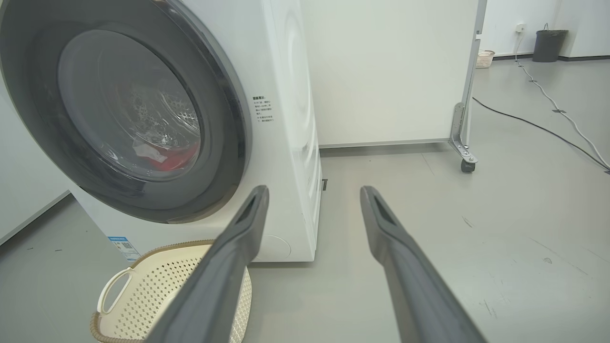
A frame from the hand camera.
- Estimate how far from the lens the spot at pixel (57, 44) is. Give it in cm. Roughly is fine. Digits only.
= 39
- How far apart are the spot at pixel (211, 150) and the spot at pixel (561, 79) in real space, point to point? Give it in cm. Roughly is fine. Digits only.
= 263
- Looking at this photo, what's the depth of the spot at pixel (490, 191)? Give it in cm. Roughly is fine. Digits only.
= 83
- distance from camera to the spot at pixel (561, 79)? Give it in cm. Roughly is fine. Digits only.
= 173
